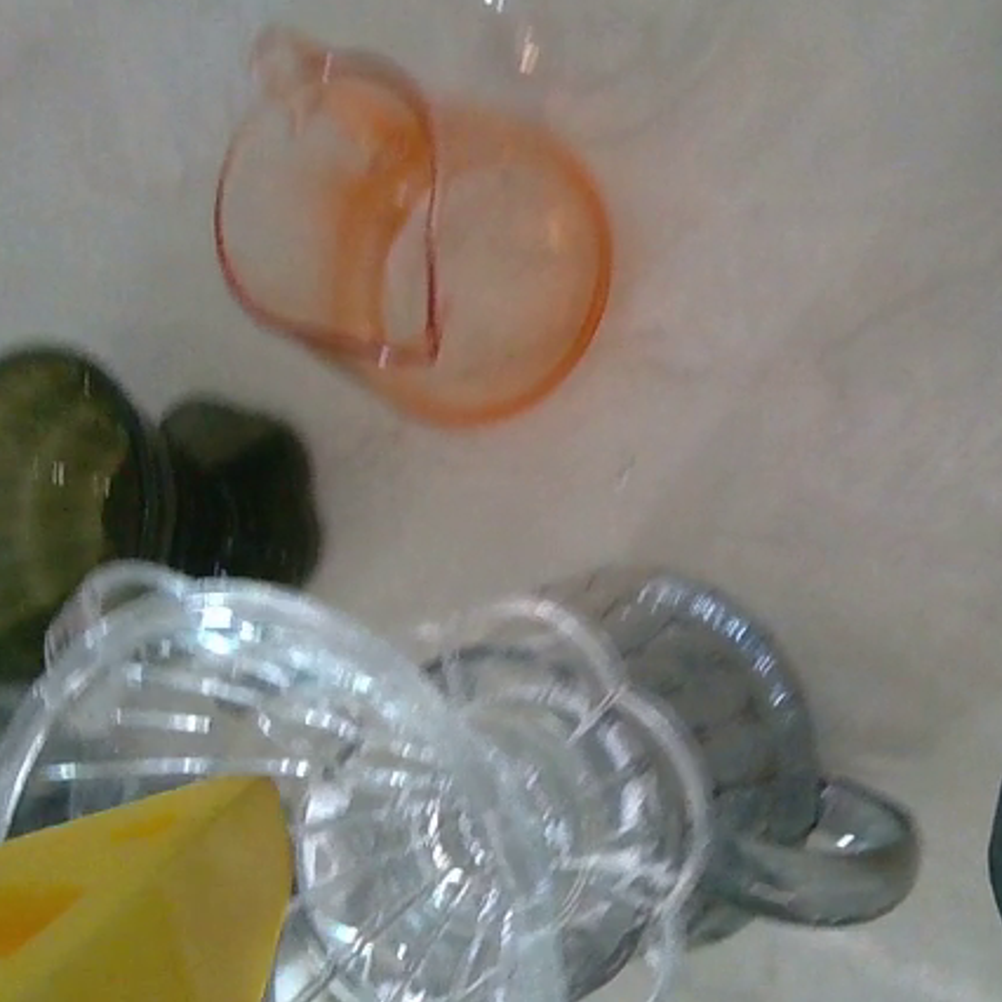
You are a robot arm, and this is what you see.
Prompt: For a two-finger grasp, how wide is the orange pitcher located at 426,241? [centimeters] Reply in plain English.
Response: The width across the orange pitcher located at 426,241 works out to 10.3 centimeters.

Prompt: Give the depth of the orange pitcher located at 426,241 relative to the camera. [centimeters] Reply in plain English.
Response: The camera sees the orange pitcher located at 426,241 at a depth of 33.2 centimeters.

Prompt: Compute the norm of the vector from the orange pitcher located at 426,241 to the dark green dripper located at 50,481. [centimeters] Reply in plain English.
Response: The direct distance between the orange pitcher located at 426,241 and the dark green dripper located at 50,481 works out to 15.7 centimeters.

Prompt: The dark green dripper located at 50,481 is how far from the camera? [centimeters] Reply in plain English.
Response: The camera is separated from the dark green dripper located at 50,481 by 32.2 centimeters.

